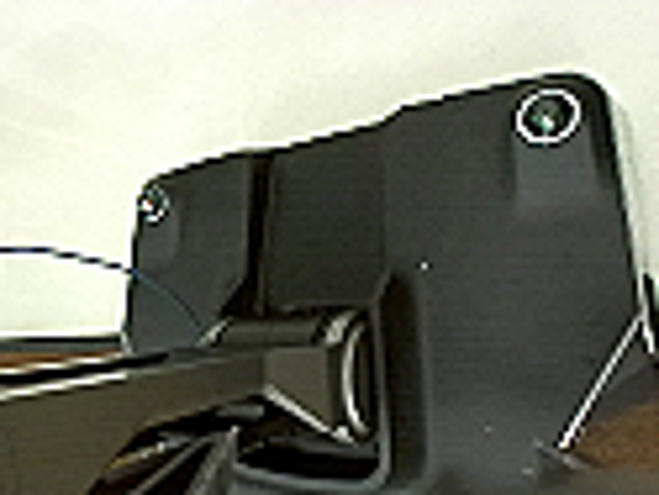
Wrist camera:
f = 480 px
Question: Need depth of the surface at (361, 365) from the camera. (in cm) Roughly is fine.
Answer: 45 centimetres

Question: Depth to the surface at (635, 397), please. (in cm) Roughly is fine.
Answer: 43 centimetres

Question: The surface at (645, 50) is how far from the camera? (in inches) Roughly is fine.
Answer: 27 inches

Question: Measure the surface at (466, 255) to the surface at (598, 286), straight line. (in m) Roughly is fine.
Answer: 0.12 metres

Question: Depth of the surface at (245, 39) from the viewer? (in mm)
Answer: 1020 millimetres

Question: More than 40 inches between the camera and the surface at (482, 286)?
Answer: No

